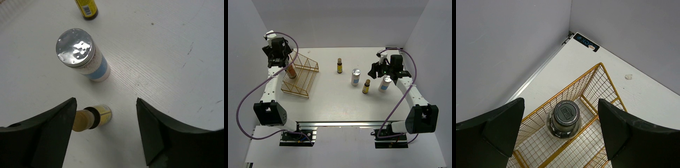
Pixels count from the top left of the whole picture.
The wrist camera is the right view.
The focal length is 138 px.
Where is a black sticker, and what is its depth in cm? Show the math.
Pixel: (585, 42)
Opposite edges: (574, 35), (597, 49)
Apparent size = sqrt((597 - 574)^2 + (49 - 35)^2) = 27 px
True size ≈ 11.2 cm
Distance from the camera = focal length * true size / apparent size = 138 * 11.2 / 27 = 57.2 cm
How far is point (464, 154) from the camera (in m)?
0.065
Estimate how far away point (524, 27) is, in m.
0.347
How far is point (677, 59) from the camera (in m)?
0.393
